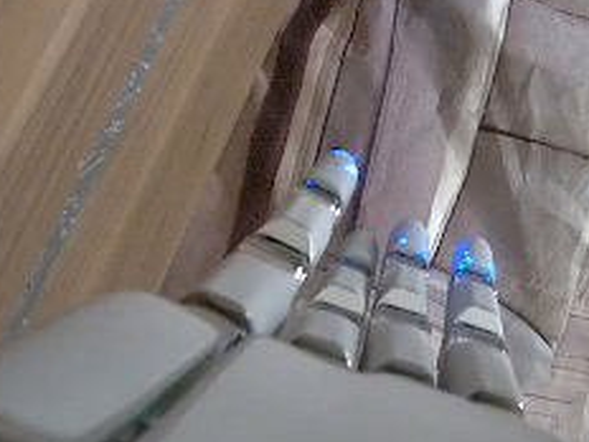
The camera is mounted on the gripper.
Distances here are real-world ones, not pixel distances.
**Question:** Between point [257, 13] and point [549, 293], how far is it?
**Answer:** Around 37.7 cm.

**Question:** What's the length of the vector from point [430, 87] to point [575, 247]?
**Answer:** Around 22.3 cm.

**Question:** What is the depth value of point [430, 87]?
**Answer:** Around 60.0 cm.

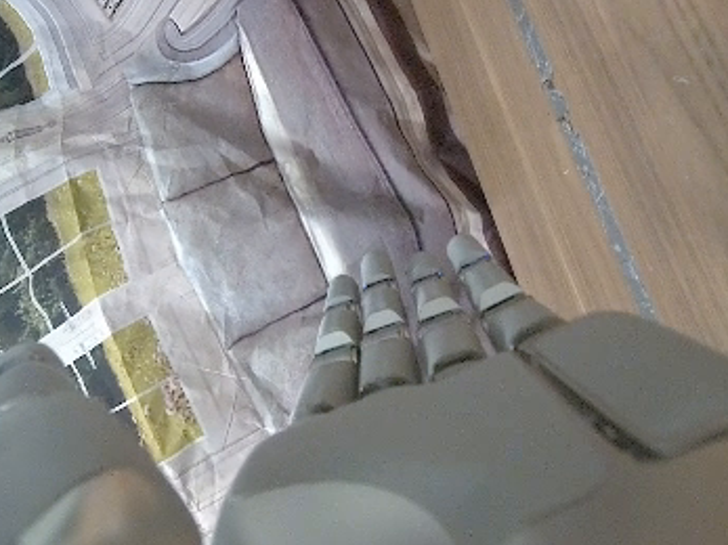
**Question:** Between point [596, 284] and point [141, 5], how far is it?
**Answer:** Around 65.2 cm.

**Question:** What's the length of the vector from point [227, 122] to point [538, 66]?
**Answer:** Around 41.8 cm.

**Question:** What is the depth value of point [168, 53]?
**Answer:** Around 64.3 cm.

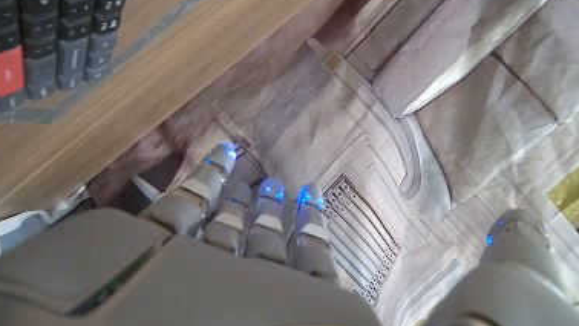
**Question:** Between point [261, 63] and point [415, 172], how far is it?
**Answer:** Around 30.5 cm.

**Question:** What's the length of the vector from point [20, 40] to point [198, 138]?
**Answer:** Around 38.2 cm.

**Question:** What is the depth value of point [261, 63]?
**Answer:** Around 56.0 cm.

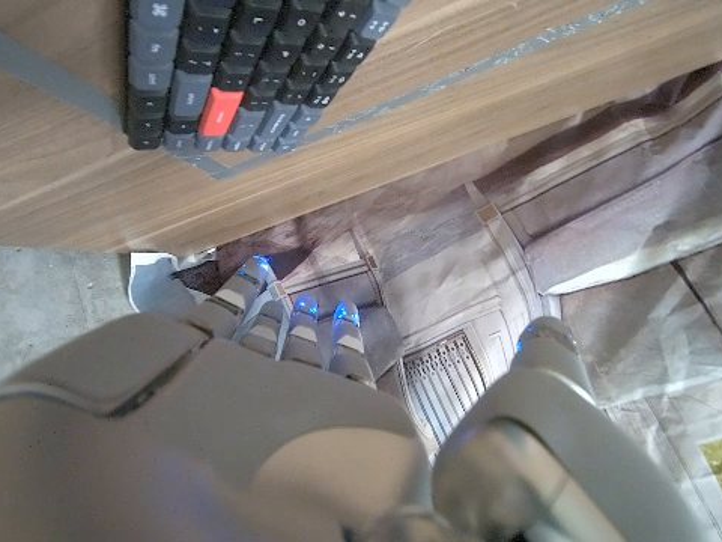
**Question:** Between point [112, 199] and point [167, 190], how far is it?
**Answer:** Around 4.6 cm.

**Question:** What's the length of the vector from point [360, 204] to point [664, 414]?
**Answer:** Around 49.7 cm.

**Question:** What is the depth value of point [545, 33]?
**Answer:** Around 27.5 cm.

